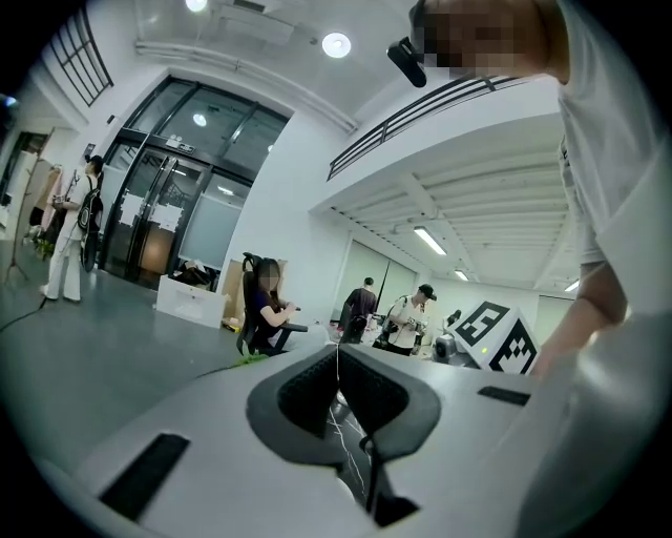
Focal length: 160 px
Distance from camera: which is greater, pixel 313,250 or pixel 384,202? Pixel 313,250 is farther.
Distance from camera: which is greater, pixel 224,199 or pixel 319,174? Pixel 319,174 is farther.
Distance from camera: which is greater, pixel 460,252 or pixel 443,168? Pixel 460,252 is farther.
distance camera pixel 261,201 It's about 269 cm away.
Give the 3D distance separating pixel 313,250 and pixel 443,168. Close to 267 cm.
